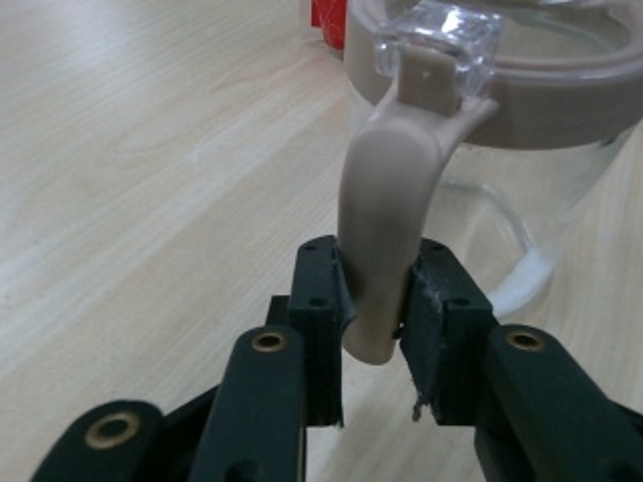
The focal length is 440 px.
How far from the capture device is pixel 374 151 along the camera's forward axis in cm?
6.7

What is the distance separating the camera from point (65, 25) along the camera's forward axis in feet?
1.05

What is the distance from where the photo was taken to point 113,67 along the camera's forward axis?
27.8cm

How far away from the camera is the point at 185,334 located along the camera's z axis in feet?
0.50

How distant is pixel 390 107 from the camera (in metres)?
0.07

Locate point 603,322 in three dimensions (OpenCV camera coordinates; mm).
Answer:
(102, 29, 152)

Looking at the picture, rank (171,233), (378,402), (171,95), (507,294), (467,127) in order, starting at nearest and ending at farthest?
(467,127)
(378,402)
(507,294)
(171,233)
(171,95)

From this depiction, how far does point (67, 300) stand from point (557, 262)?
0.19m

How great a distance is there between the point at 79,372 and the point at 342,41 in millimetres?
234

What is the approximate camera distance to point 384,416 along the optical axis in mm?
132

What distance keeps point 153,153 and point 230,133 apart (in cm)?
3.9

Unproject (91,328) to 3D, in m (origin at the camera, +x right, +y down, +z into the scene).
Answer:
(-0.080, 0.030, 0.154)

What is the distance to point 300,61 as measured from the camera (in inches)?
11.13

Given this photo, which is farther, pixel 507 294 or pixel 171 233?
pixel 171 233

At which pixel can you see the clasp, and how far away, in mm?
[390, 211], 70 mm

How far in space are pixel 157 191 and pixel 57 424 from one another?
0.10 metres

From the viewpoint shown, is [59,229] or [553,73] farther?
[59,229]

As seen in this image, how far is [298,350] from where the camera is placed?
68 mm
